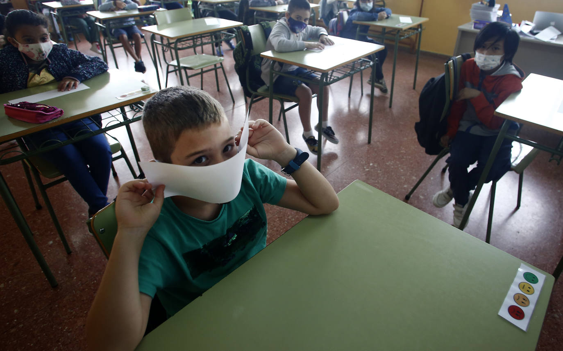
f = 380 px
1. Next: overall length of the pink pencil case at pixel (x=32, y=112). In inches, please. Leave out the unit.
7.3
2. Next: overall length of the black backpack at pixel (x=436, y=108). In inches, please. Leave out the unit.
15.3
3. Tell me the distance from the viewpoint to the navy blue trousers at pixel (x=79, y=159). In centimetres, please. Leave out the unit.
142.9
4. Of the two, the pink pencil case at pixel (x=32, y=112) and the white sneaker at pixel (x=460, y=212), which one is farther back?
white sneaker
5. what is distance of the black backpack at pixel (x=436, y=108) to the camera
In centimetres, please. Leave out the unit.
147.6
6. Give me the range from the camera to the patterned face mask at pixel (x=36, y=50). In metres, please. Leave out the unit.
1.493
